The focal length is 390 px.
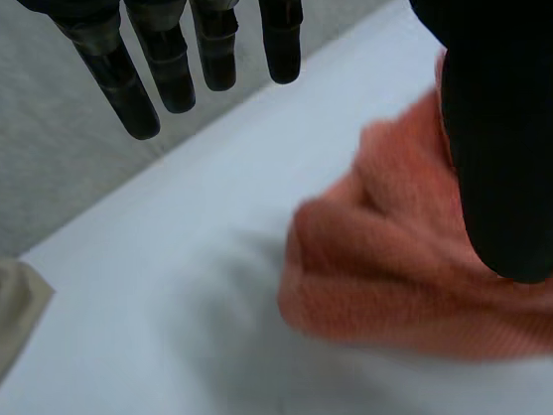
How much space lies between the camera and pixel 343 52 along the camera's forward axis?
0.623 m

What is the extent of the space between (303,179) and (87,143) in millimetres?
403

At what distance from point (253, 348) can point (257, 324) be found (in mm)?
14

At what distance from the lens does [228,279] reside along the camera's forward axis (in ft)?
0.747

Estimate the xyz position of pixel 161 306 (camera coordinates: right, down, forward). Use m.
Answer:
(-0.070, 0.060, 0.238)

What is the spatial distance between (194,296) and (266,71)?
0.560 meters

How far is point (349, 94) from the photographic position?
1.326 ft

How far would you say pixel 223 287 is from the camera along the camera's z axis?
0.734 ft

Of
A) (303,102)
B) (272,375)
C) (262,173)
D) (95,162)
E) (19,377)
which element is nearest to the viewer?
(272,375)

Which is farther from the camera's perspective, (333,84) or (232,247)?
(333,84)

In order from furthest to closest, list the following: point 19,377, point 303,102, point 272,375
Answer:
point 303,102 → point 19,377 → point 272,375

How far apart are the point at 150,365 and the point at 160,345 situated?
1.3 cm

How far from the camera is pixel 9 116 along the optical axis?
51.2 centimetres

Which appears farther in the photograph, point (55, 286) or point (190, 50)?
point (190, 50)

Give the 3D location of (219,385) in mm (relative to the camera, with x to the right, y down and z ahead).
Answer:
(-24, 75, 163)

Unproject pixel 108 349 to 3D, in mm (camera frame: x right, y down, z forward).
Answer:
(-97, 82, 225)

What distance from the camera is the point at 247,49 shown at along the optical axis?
2.238 feet

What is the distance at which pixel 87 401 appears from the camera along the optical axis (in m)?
0.196

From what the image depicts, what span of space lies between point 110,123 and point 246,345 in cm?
49.9

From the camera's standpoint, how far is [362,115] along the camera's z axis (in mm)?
339

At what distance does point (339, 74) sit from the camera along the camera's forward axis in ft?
1.623

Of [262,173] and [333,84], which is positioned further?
[333,84]

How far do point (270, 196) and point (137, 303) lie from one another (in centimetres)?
11.8
